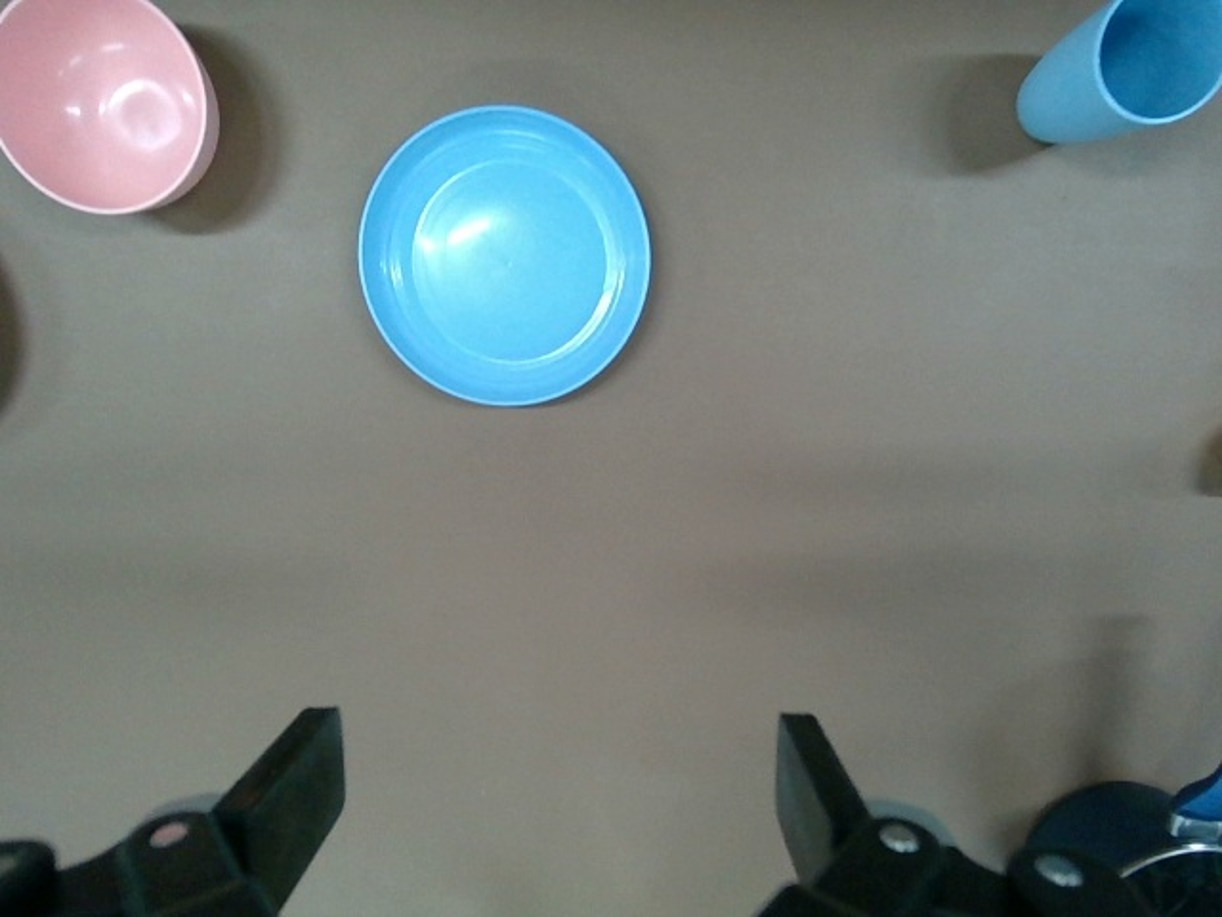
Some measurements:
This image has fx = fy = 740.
Where should a highlight box go to cover the small pink bowl at <107, 100>, right or left?
Left
To move the small pink bowl at <107, 100> toward the middle of the image, do I slide it right or left?
Right
